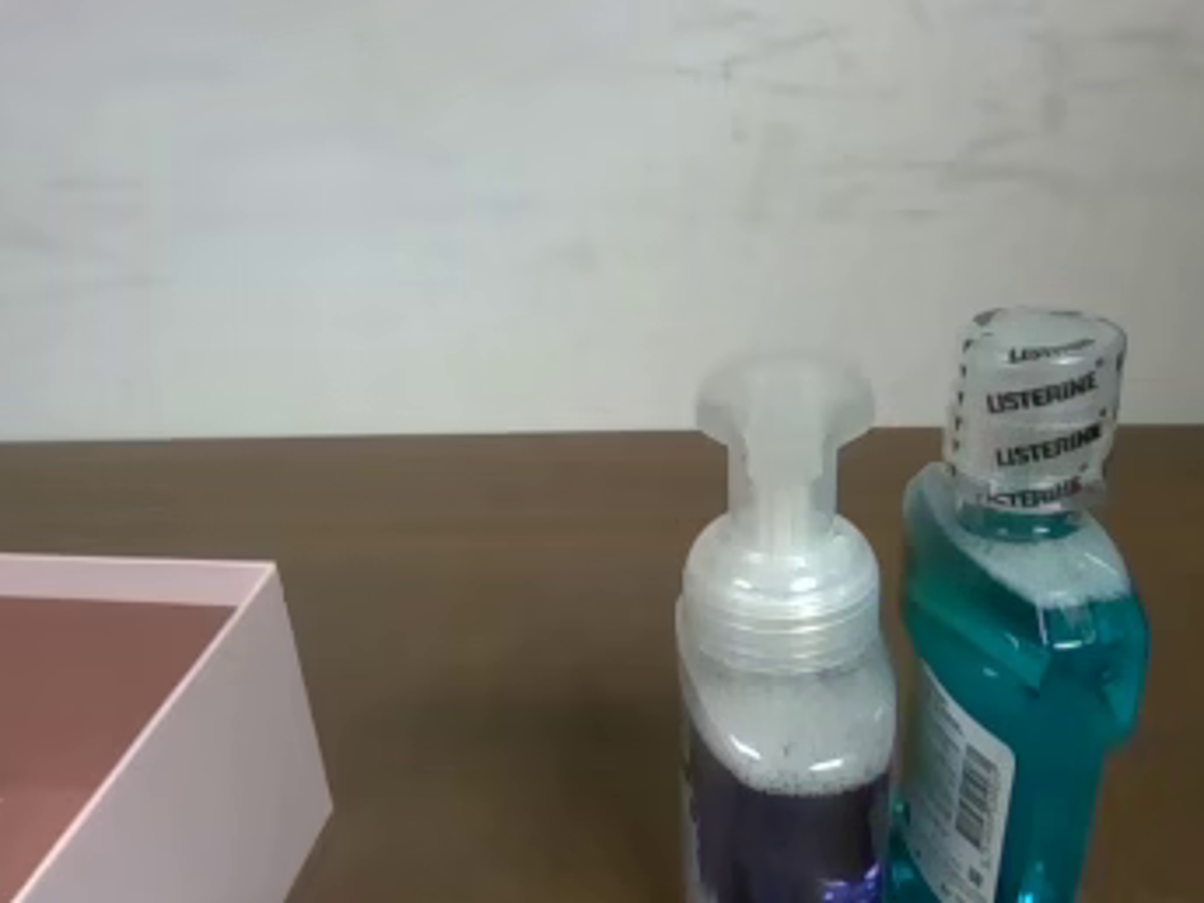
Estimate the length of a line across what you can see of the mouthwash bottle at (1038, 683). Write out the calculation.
Actual size ≈ 4.2 cm
Endpoints: (921, 678), (1138, 688)
Size in the image = √((1138 - 921)² + (688 - 678)²) = 217 px
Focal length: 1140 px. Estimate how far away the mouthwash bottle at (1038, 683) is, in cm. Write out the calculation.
Depth = focal length · actual size / size in the image = 1140 · 4.2 / 217 = 22.1 cm
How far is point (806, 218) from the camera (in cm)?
56.6
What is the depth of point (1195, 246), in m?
0.55
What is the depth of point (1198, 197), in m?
0.54
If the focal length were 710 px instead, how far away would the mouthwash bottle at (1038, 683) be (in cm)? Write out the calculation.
Depth = focal length · actual size / size in the image = 710 · 4.2 / 217 = 13.7 cm
